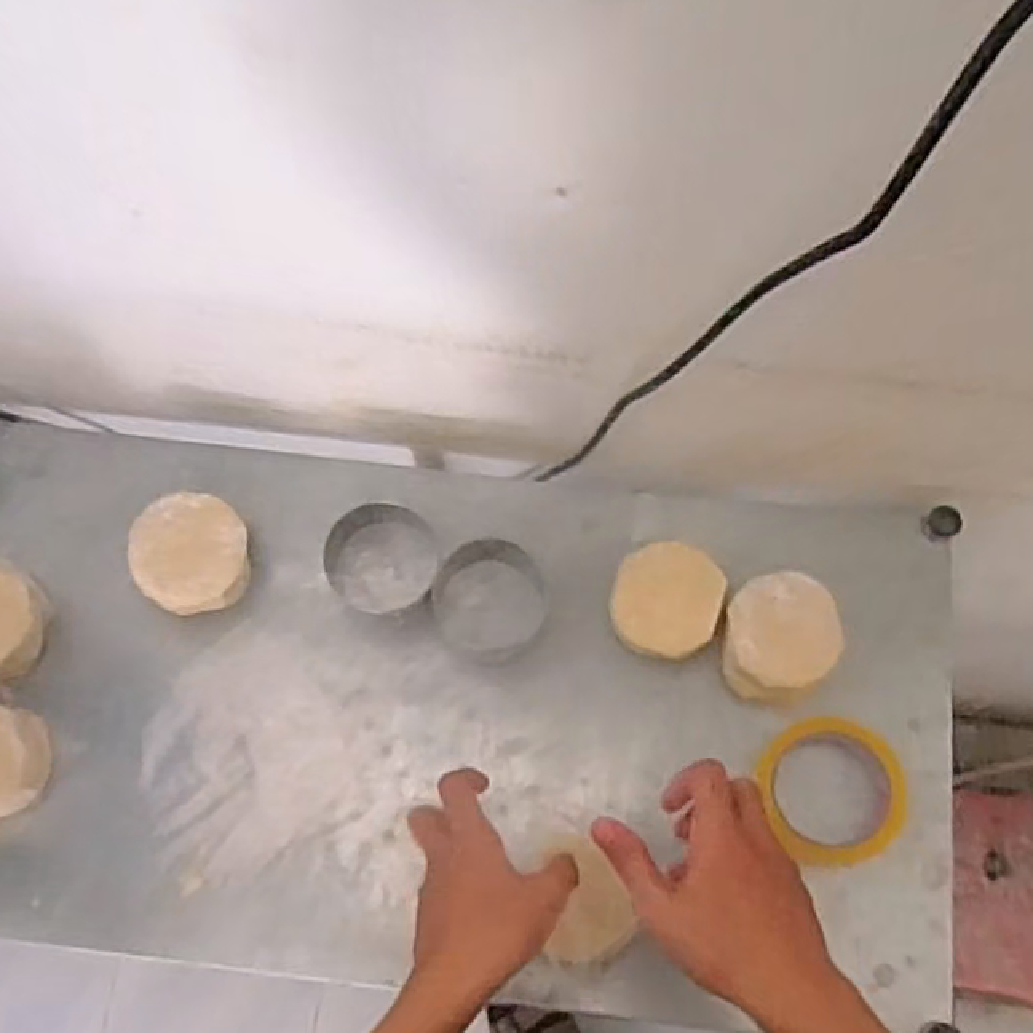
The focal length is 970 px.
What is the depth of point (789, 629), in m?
0.671
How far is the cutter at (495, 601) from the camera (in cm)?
71.2
